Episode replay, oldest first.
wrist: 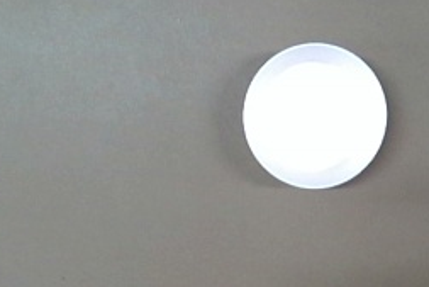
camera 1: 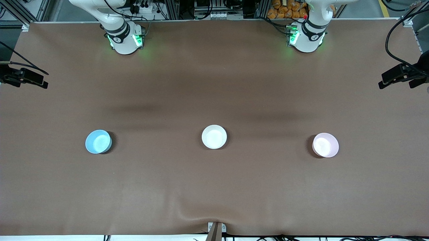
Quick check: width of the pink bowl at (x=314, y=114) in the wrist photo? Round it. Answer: It measures about 13cm.
